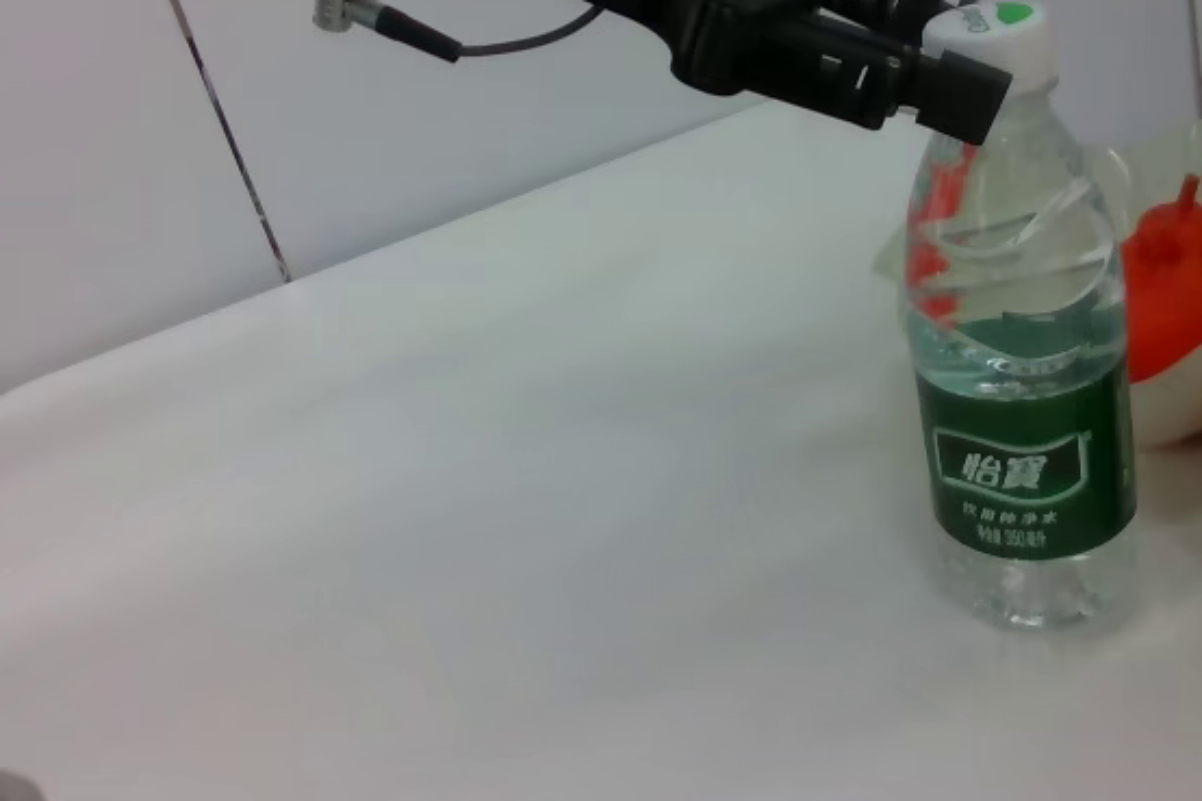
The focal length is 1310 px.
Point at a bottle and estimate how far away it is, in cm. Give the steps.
Pixel: (1014, 263)
Opposite edges: (907, 322), (1124, 309)
Size in pixels = sqrt((1124 - 907)^2 + (322 - 309)^2) = 217 px
True size: about 5.7 cm
Depth = focal length * true size / size in pixels = 1310 * 5.7 / 217 = 34.4 cm
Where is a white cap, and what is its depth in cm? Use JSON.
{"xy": [1005, 35], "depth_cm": 32.2}
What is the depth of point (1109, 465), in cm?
36.6
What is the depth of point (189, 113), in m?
0.837
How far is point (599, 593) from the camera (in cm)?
46.9
